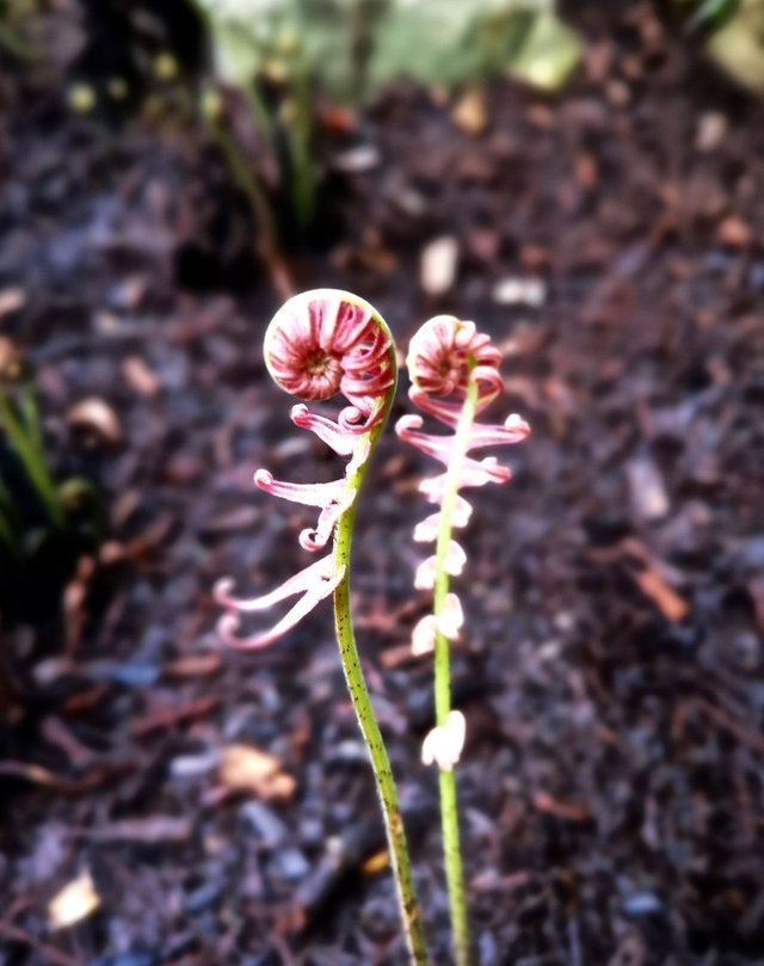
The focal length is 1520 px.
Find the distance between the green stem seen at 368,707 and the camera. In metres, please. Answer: 0.375 m from the camera.
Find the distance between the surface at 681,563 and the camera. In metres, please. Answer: 0.590 m from the camera.
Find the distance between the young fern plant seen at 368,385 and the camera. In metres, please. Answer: 0.348 m from the camera.
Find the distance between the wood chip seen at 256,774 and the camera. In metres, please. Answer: 0.523 m from the camera.
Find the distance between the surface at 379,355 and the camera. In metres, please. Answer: 0.343 m from the camera.
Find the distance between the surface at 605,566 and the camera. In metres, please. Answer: 0.587 m from the camera.
